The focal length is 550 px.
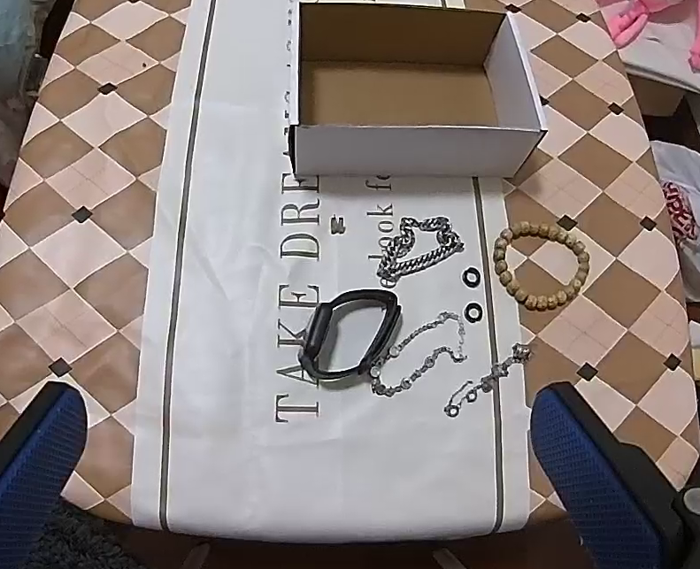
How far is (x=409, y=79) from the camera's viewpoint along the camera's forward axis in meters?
0.440

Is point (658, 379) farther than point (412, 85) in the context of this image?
No

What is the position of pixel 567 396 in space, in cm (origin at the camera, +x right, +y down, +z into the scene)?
(4.5, 2.4, 10.4)

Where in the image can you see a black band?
(348, 337)

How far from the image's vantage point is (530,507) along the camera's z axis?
346 mm

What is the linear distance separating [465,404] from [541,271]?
0.118 m

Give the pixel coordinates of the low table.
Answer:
(89,194)

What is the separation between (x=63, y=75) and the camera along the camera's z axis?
41.7 centimetres

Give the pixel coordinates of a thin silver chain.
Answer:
(426,357)

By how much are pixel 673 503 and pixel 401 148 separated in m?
0.328

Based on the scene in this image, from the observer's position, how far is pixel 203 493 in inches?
13.02

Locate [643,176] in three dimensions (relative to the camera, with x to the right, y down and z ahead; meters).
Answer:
(0.268, -0.090, 0.434)

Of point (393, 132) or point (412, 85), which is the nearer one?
point (393, 132)

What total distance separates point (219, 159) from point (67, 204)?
12.7 cm

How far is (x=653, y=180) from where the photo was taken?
43.4 centimetres

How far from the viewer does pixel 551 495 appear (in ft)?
1.144

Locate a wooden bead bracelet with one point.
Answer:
(541, 265)

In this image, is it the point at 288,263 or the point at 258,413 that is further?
the point at 288,263

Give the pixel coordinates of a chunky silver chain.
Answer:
(419, 249)

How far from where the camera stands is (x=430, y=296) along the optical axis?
0.386 metres

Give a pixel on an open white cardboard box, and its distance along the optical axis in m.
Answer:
(417, 149), 0.376 m

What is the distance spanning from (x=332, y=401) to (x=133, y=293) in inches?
6.26

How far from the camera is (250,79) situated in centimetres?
43.0
